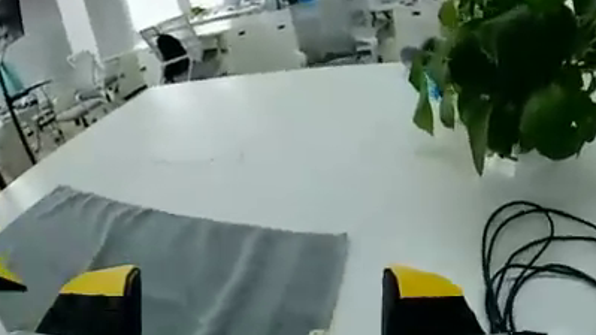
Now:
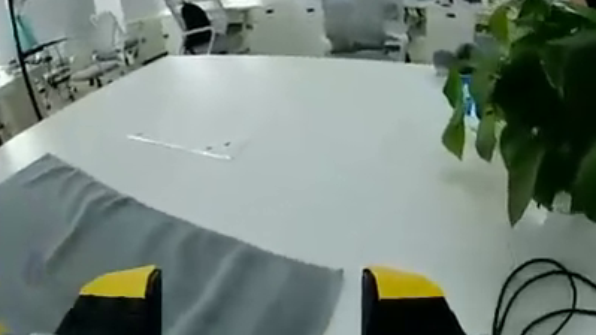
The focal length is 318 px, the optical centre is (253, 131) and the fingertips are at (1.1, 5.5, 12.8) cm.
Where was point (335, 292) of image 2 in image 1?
[344, 252]
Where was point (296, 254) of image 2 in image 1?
[304, 228]
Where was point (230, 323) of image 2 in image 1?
[260, 290]
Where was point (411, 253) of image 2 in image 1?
[399, 215]
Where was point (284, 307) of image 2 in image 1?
[303, 269]
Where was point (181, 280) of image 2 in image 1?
[212, 265]
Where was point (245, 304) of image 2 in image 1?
[270, 273]
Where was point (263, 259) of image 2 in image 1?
[278, 237]
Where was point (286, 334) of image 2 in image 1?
[309, 289]
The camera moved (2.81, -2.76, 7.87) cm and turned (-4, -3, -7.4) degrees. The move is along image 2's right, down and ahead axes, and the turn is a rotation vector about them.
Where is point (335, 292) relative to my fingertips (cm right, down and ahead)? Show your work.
Same point in image 1: (344, 252)
Lens distortion: too large to triangulate
Depth: about 29.0 cm
Right of the camera: about 8.5 cm
Down from the camera: about 16.8 cm
Offset = (right, down, depth) - fingertips = (8.5, 16.8, 29.0) - (1.1, 5.5, 12.8) = (7.4, 11.3, 16.2) cm
Between the fingers? no
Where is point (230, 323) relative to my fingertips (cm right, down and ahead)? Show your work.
Same point in image 1: (260, 290)
Lens distortion: too large to triangulate
Depth: about 27.4 cm
Right of the camera: about -2.2 cm
Down from the camera: about 19.2 cm
Offset = (right, down, depth) - fingertips = (-2.2, 19.2, 27.4) - (1.1, 5.5, 12.8) = (-3.3, 13.7, 14.6) cm
Between the fingers? no
